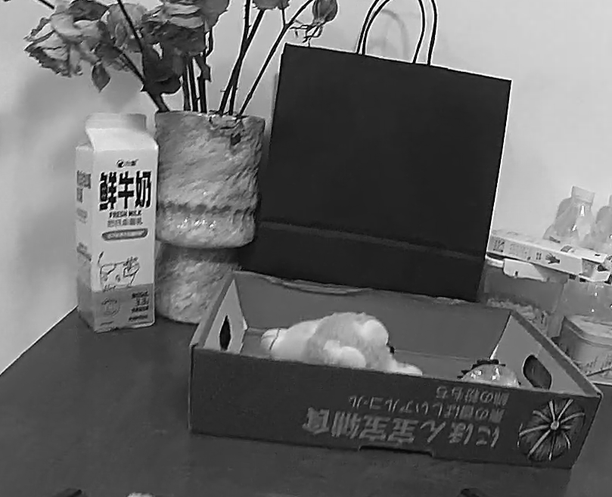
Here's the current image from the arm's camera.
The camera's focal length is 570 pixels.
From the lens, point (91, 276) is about 56 centimeters away.
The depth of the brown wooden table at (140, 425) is 40 centimeters.
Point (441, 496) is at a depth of 36 centimeters.
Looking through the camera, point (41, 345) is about 52 centimeters away.
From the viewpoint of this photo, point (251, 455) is 38 centimeters away.
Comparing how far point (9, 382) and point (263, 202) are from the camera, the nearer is point (9, 382).
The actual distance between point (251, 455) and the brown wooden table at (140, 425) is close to 9 centimeters.
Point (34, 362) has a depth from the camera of 48 centimeters.
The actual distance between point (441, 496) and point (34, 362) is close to 38 centimeters.
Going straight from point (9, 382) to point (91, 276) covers 15 centimeters.
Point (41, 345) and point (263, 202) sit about 28 centimeters from each other.
